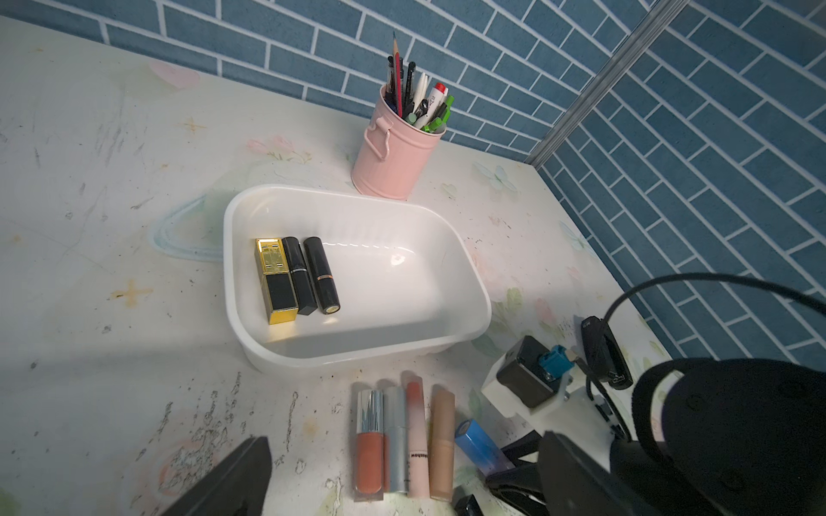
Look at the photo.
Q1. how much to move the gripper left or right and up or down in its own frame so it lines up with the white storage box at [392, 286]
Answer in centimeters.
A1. 1.3 cm to the left / 8.0 cm down

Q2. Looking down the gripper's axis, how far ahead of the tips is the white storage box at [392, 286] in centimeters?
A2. 24.2 cm

